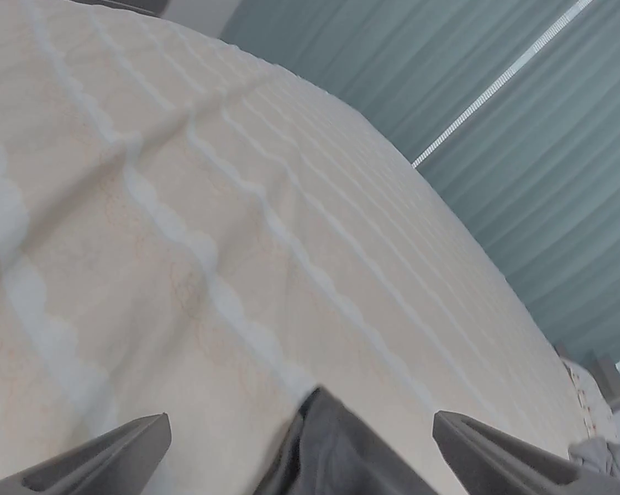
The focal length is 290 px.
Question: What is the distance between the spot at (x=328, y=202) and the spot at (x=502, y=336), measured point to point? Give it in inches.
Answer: The spot at (x=502, y=336) lies at a distance from the spot at (x=328, y=202) of about 16.7 in.

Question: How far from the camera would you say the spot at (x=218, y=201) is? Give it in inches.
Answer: Seen from the camera, the spot at (x=218, y=201) lies at a depth of 6.9 in.

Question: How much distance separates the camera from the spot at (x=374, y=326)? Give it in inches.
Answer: The spot at (x=374, y=326) has a depth from the camera of 7.9 in.

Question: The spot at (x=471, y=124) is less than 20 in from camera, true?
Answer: no

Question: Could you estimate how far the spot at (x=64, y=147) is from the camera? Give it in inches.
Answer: Seen from the camera, the spot at (x=64, y=147) lies at a depth of 4.8 in.

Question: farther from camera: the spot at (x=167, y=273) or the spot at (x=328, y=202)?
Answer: From the camera's viewpoint, the farther of the spot at (x=167, y=273) and the spot at (x=328, y=202) is the spot at (x=328, y=202).

